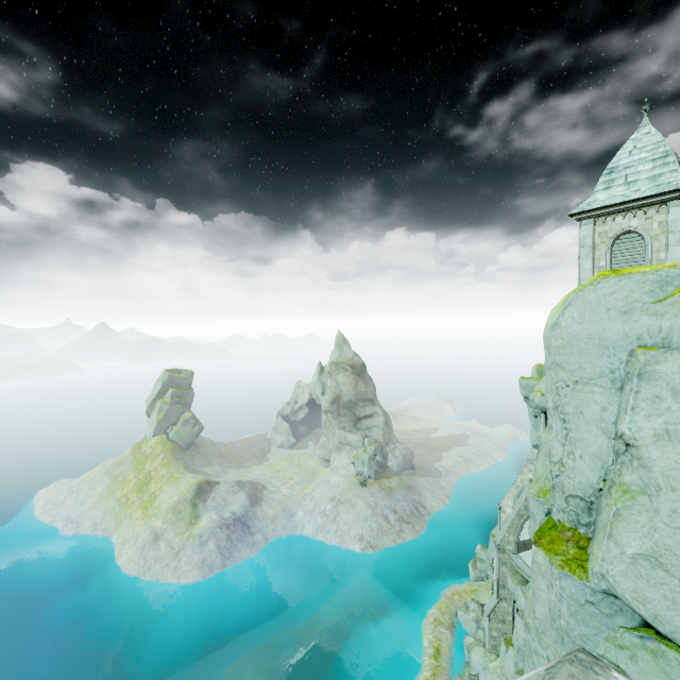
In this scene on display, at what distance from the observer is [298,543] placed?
5709 centimetres

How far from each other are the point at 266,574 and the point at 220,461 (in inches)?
1244

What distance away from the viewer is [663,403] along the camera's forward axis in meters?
4.06

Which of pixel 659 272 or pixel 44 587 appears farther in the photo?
pixel 44 587

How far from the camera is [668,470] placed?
397 centimetres

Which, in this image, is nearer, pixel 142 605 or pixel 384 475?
pixel 142 605

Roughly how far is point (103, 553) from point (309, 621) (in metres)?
36.8

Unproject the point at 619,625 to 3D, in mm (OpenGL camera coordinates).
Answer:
(3686, -3756, -4477)

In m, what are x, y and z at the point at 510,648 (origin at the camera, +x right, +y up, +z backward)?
(14.17, -25.65, -28.25)

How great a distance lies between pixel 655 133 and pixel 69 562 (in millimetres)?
86872

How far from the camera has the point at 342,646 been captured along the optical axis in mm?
41781

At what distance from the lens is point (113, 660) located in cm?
4147

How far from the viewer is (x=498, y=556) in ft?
99.6

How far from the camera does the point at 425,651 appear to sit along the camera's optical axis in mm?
36844

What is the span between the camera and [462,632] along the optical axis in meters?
39.6

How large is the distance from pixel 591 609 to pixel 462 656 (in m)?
45.6

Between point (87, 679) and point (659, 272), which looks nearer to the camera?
point (659, 272)

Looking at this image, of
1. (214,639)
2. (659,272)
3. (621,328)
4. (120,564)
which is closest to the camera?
(659,272)

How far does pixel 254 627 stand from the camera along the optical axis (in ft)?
147

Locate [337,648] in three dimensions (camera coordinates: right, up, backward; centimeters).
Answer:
(-33, -3830, -4219)

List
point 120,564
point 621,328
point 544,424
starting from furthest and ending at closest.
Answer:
1. point 120,564
2. point 544,424
3. point 621,328

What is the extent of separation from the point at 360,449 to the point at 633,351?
6710cm

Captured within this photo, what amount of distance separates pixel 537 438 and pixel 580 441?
113 ft
